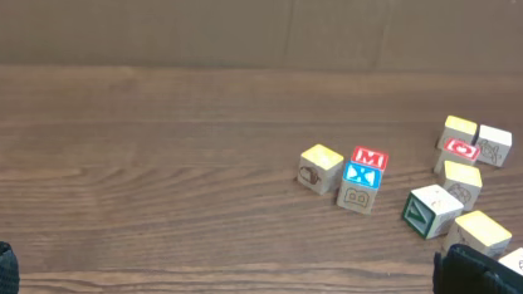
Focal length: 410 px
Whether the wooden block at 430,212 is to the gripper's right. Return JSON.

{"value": true}

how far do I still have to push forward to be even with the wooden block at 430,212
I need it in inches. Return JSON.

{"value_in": 7.5}

